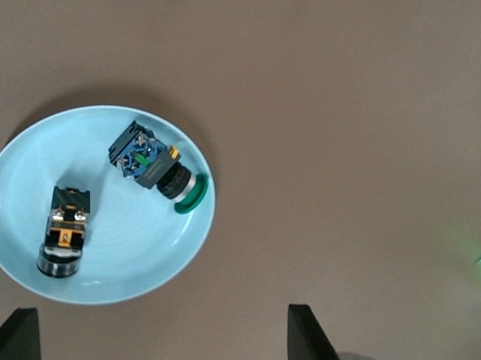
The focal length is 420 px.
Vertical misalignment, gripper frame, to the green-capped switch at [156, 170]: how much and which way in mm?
up: 37
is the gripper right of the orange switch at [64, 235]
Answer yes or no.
yes
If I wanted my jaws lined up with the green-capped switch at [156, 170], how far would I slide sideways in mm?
left: 17
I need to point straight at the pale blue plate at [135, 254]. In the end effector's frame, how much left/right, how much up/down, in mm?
left: 42 / down: 48
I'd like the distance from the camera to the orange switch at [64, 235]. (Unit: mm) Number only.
322
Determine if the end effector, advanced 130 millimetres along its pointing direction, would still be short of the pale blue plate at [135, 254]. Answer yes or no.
yes
